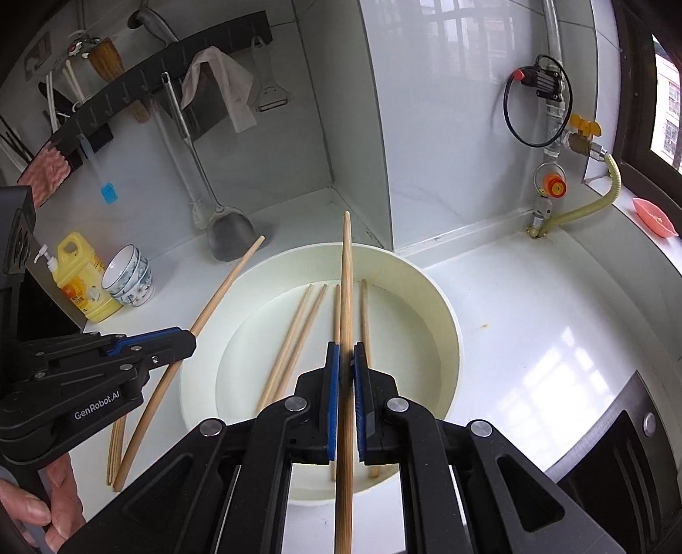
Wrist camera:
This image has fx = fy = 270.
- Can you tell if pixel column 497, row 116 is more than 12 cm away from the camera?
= Yes
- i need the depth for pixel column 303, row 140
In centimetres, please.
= 47.6
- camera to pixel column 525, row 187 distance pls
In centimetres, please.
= 36.3
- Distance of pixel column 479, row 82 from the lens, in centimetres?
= 22.7
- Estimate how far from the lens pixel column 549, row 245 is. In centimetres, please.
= 37.5
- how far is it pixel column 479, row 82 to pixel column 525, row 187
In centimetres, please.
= 21.9
